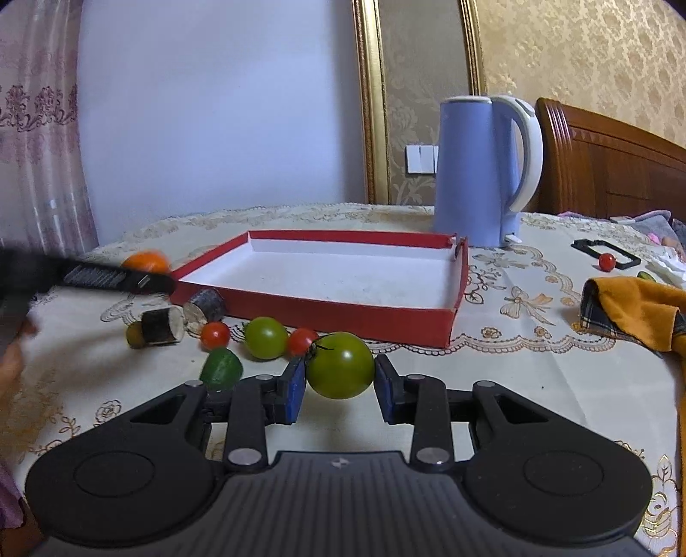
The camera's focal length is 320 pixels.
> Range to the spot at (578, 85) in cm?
Approximately 79.4 centimetres.
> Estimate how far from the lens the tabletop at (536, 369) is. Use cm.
Maybe 20.5 centimetres.
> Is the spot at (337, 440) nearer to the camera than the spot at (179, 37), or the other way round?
The spot at (337, 440) is the nearer one.
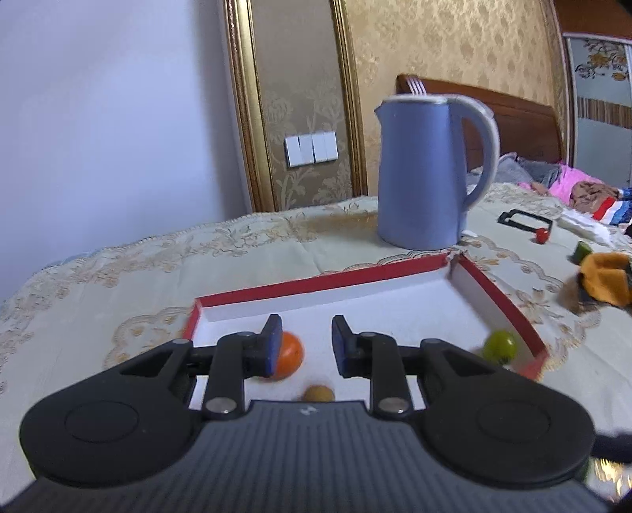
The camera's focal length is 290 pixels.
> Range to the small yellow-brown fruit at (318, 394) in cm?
Approximately 21.8 centimetres.
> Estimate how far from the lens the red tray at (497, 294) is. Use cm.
Maybe 26.2 centimetres.
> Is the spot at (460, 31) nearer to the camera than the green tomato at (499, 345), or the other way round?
The green tomato at (499, 345) is the nearer one.
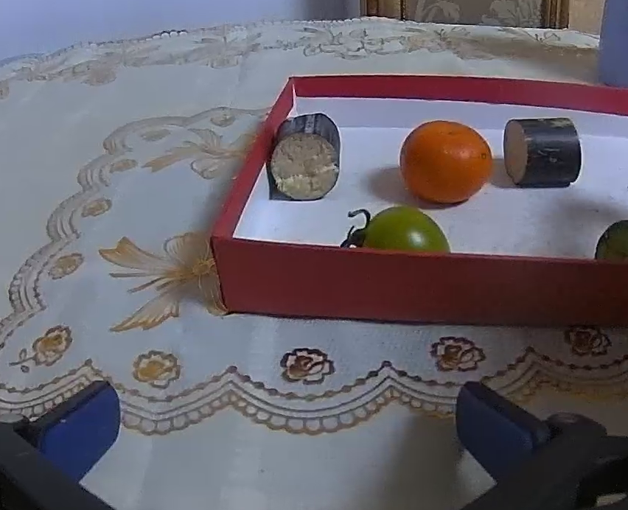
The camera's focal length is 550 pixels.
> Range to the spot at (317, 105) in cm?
Approximately 34.1 centimetres.
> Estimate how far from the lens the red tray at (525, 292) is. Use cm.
Maybe 18.1 centimetres.
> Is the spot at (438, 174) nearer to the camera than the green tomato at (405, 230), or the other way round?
The green tomato at (405, 230) is the nearer one.
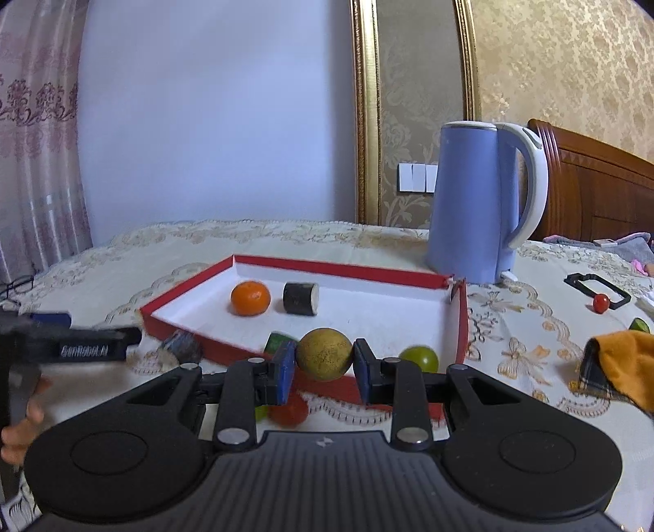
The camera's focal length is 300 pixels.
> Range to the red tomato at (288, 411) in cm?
Approximately 19.1 centimetres.
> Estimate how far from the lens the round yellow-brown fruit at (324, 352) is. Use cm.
Maybe 13.0 centimetres.
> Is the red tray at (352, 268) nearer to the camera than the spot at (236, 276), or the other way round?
The red tray at (352, 268) is the nearer one.
